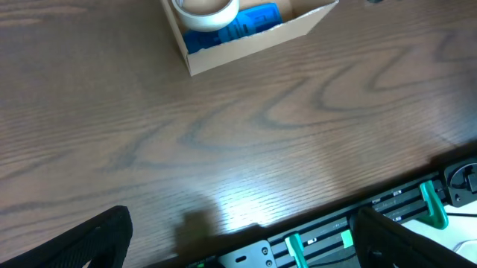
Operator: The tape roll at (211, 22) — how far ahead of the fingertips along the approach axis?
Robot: Approx. 272 millimetres.
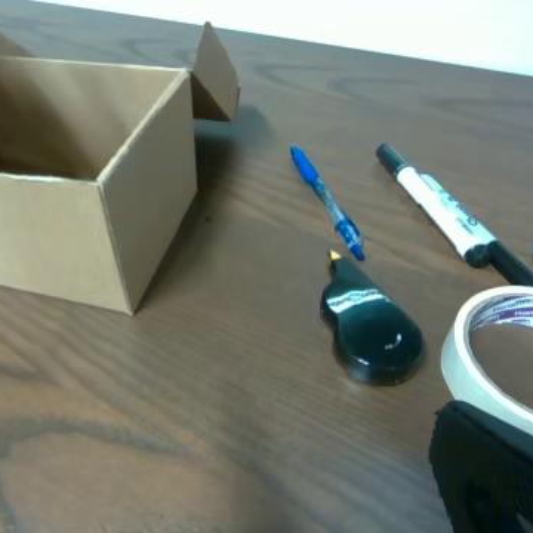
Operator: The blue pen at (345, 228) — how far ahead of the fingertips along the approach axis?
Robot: Approx. 241 millimetres.
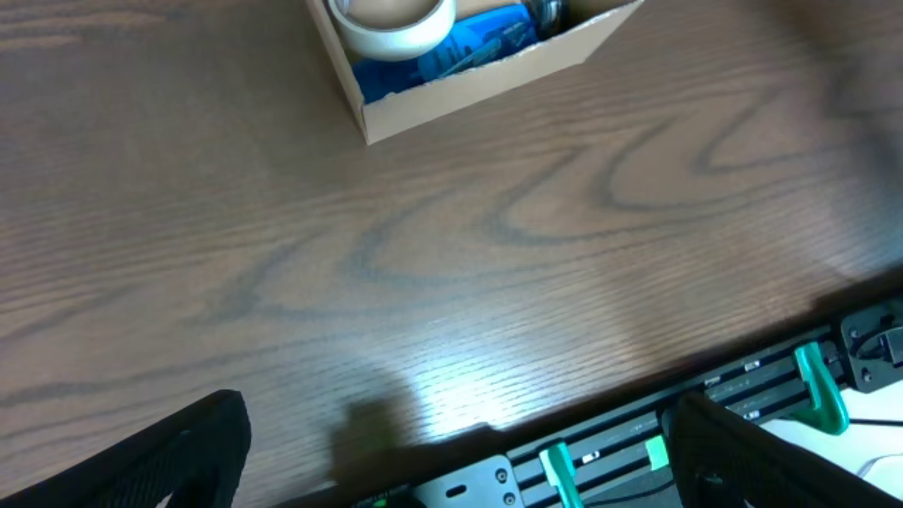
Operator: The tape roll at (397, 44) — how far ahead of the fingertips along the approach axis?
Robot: Approx. 276 millimetres.
